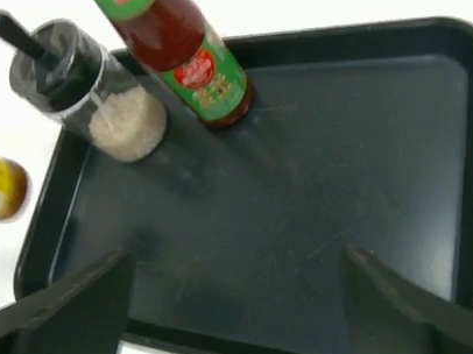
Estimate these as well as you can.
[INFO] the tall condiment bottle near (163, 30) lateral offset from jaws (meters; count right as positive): -0.045
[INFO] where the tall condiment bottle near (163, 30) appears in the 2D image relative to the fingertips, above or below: above
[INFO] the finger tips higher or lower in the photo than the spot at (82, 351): higher
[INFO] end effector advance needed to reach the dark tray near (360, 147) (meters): 0.147
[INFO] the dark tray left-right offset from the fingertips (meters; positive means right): +0.081
